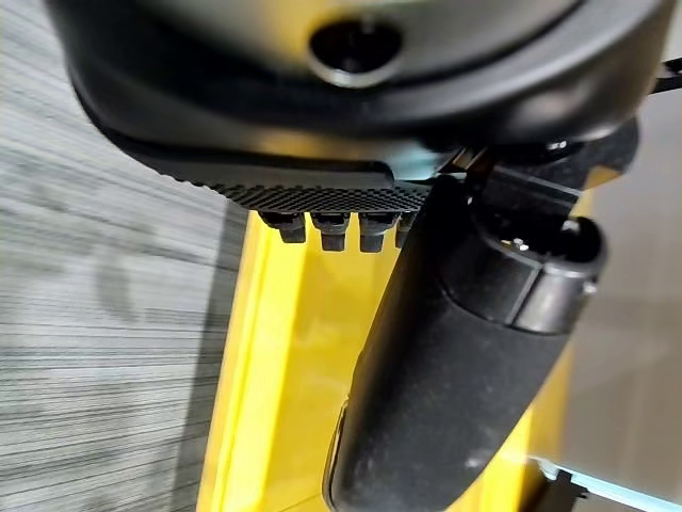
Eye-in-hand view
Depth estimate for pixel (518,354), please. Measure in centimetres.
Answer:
about 6.2 centimetres
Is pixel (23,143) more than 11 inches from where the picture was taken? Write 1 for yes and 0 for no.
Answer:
1
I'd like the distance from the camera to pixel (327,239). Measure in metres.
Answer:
about 0.168 metres
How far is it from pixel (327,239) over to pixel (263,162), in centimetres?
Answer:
about 10.6 centimetres
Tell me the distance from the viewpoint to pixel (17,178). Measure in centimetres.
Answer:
about 42.2 centimetres
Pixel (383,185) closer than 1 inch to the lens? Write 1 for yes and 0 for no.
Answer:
0
